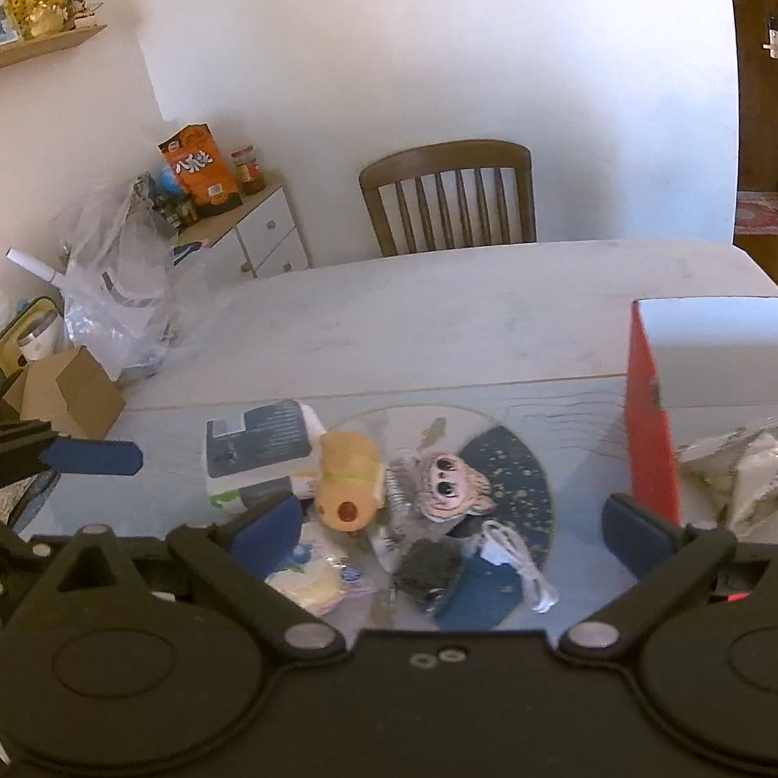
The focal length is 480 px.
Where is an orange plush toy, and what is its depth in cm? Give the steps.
Location: (345, 480)
Opposite edges: (315, 480), (384, 484)
Span in pixels = √((384 − 315)² + (484 − 480)²) = 69 px
Actual span ≈ 4.8 cm
Depth = focal length × actual span / span in pixels = 480 × 4.8 / 69 = 33.4 cm
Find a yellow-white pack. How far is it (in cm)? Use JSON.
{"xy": [309, 580], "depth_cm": 27.5}
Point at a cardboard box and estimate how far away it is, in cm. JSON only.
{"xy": [60, 389], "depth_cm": 43.2}
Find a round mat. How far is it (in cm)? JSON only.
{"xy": [517, 480], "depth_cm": 36.1}
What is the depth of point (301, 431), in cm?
37.0
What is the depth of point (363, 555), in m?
0.333
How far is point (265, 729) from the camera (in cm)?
3.7
